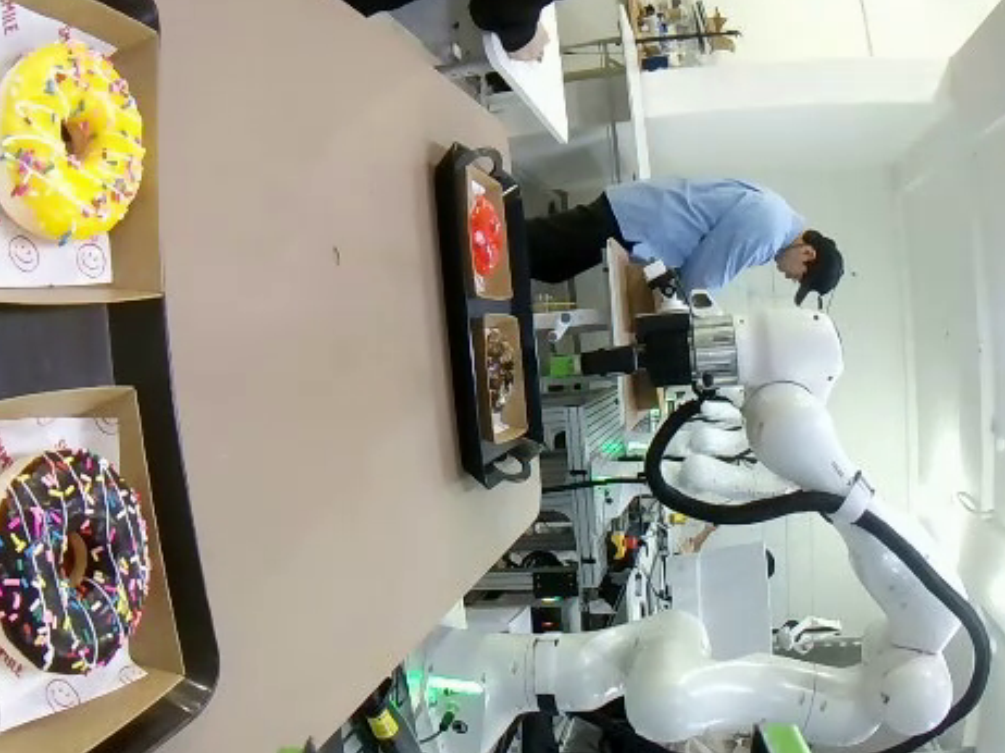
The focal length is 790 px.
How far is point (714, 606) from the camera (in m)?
2.958
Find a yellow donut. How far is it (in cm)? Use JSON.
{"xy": [61, 138], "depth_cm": 27.8}
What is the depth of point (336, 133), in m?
0.600
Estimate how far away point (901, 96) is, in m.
3.999
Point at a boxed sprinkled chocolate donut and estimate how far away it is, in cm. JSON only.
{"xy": [27, 490], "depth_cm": 25.5}
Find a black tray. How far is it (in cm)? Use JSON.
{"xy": [492, 464], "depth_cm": 92.8}
